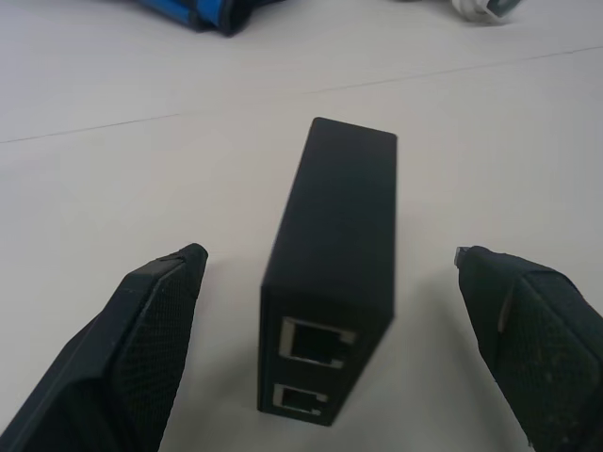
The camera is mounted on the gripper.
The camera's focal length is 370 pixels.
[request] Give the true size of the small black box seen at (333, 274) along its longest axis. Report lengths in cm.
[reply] That's around 7.2 cm.
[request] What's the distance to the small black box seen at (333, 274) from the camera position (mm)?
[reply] The small black box seen at (333, 274) sits about 61 mm away.
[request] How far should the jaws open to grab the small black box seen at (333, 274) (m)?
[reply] Close to 0.021 m.
